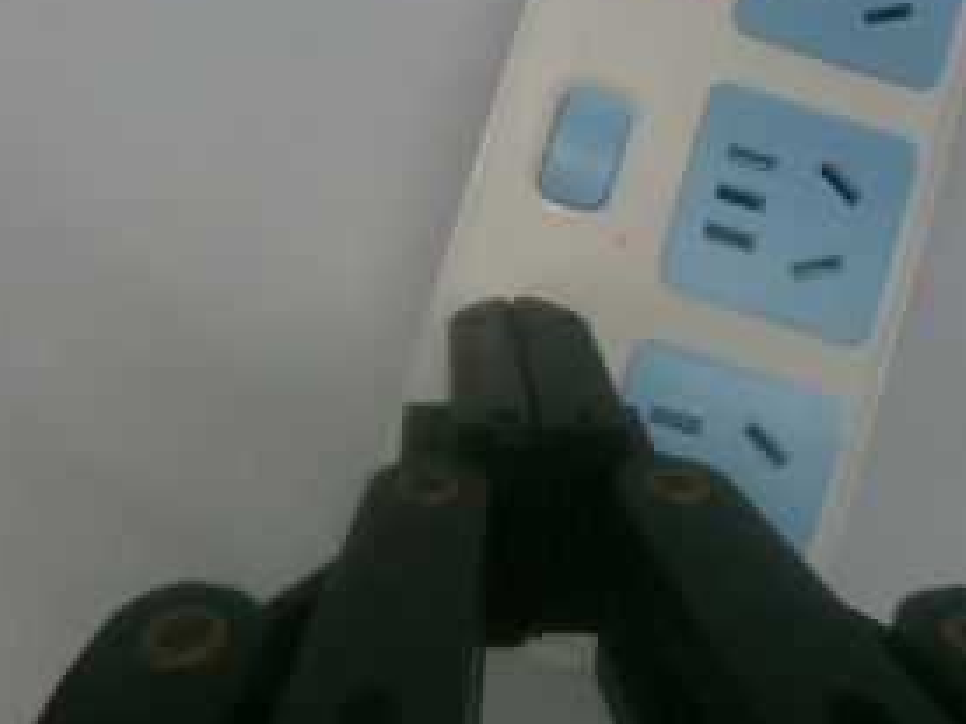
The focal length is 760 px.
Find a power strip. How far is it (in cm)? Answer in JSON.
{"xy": [698, 201], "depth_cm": 12.0}
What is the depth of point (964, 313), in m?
0.15
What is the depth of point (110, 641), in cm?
5.5
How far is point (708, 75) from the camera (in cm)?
12.2
